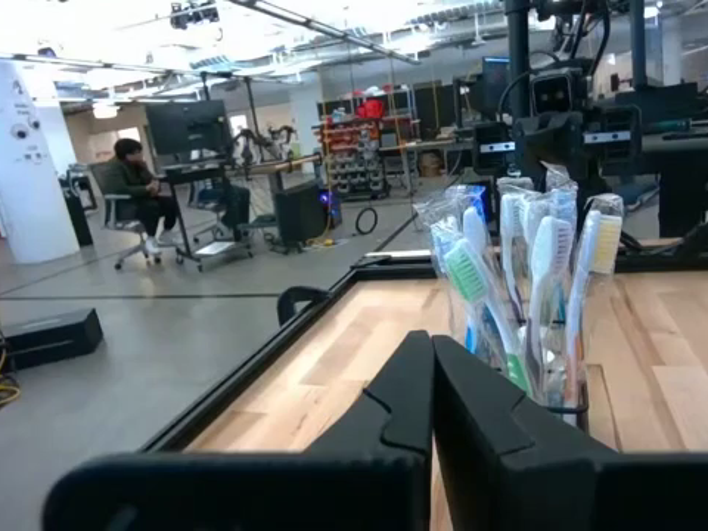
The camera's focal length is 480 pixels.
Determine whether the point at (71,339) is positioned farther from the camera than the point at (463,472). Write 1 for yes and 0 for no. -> 1
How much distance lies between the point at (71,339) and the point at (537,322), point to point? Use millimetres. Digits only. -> 2796
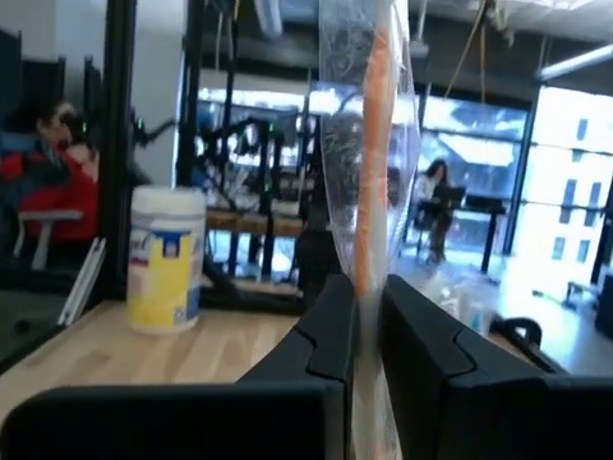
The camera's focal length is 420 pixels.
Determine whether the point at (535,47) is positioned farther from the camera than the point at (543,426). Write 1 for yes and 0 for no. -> 1
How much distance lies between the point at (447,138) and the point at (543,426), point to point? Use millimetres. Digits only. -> 4903
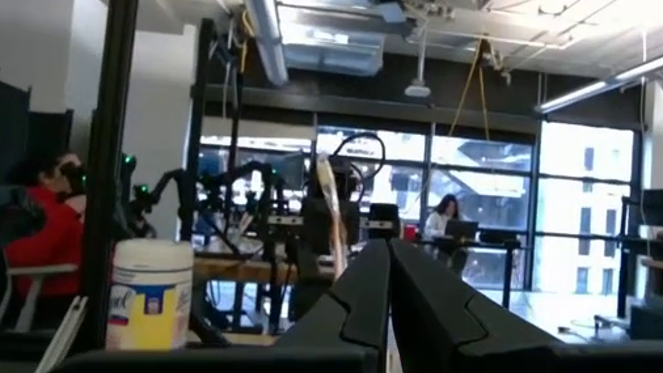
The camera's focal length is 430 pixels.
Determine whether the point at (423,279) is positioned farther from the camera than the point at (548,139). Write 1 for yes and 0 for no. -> 0
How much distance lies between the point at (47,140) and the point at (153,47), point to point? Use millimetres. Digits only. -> 1149
